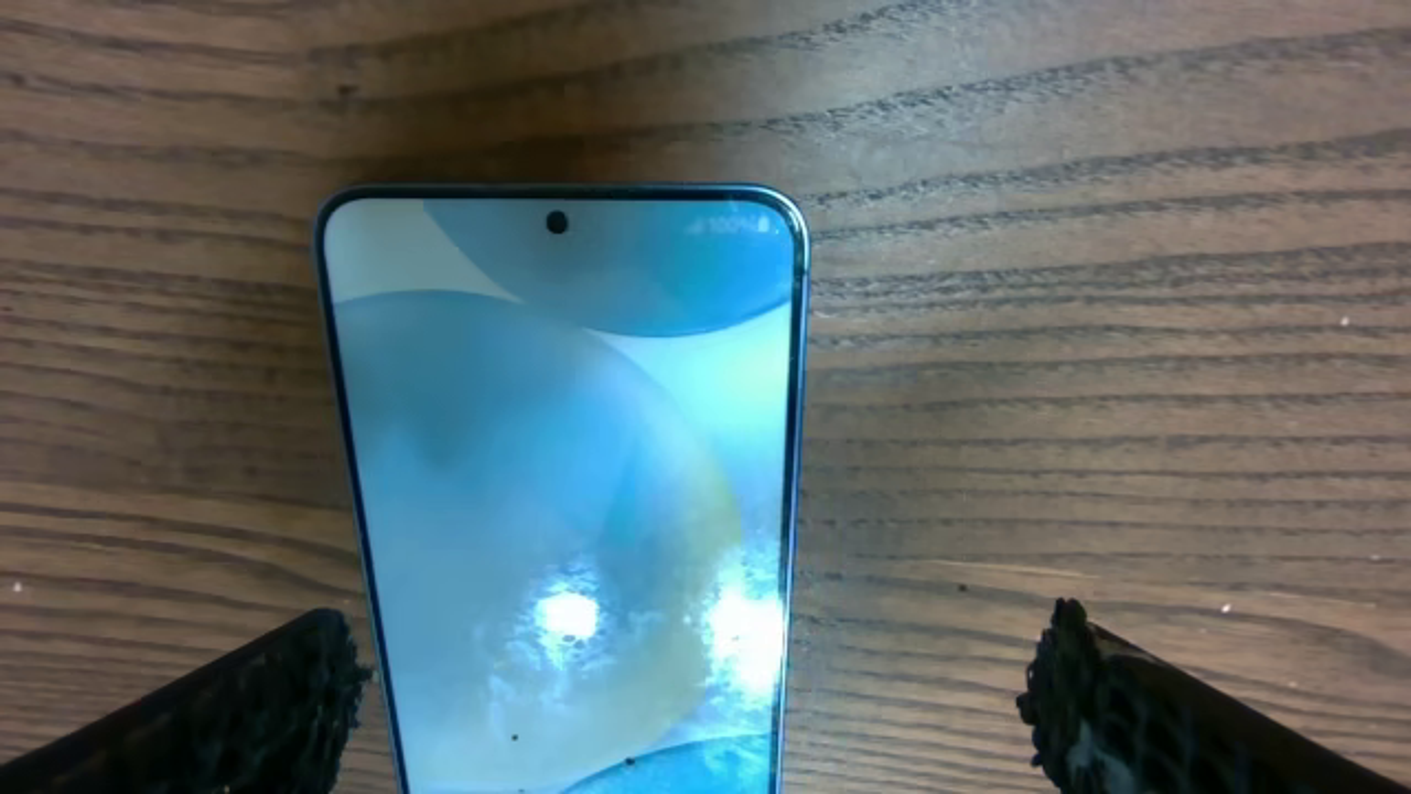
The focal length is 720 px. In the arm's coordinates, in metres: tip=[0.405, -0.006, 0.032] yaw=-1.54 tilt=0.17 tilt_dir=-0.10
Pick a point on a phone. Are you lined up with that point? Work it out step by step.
Phone: pixel (565, 320)
Going straight down, the gripper lands at: (698, 543)
Error right in the image: about -0.021 m
Error up in the image: about 0.040 m
Image right, in the arm's axes = (cos(yaw), sin(yaw)) = (cos(-1.54), sin(-1.54)) = (0.031, -1.000)
Image up, in the arm's axes = (-sin(yaw), cos(yaw)) = (1.000, 0.031)
Move = error right * image right + error up * image up = -0.021 * (0.031, -1.000) + 0.040 * (1.000, 0.031) = (0.039, 0.022) m
Target = tip + move = (0.405, -0.006) + (0.039, 0.022) = (0.444, 0.016) m
Distance to move = sqrt(0.039^2 + 0.022^2) = 0.045 m
Lined up (within 0.02 m)? 0.045 >= 0.02, so no
